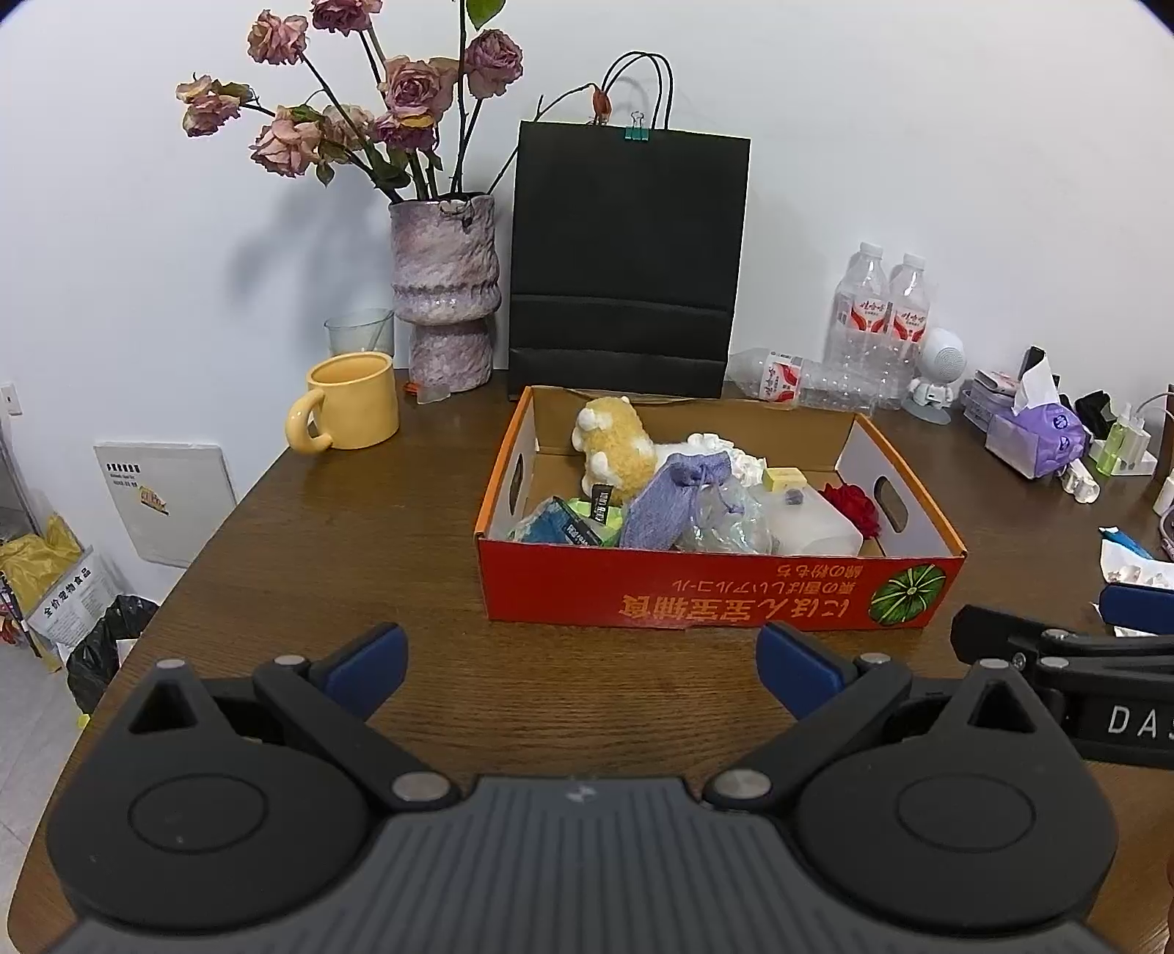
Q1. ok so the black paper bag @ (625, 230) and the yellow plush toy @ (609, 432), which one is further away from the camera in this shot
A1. the black paper bag

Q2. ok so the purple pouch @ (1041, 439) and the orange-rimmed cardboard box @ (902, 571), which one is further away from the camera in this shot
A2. the purple pouch

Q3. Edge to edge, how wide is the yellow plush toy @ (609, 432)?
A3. 5.4 cm

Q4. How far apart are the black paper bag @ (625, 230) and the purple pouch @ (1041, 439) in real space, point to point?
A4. 57.1 cm

